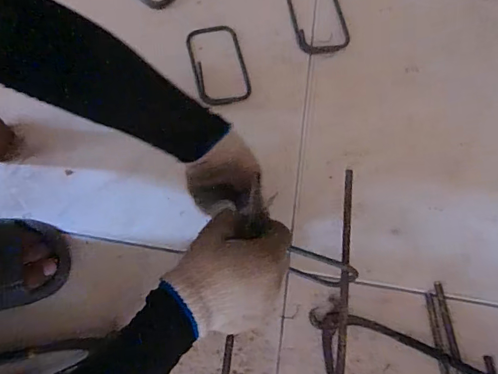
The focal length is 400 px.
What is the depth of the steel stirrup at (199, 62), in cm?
63.1
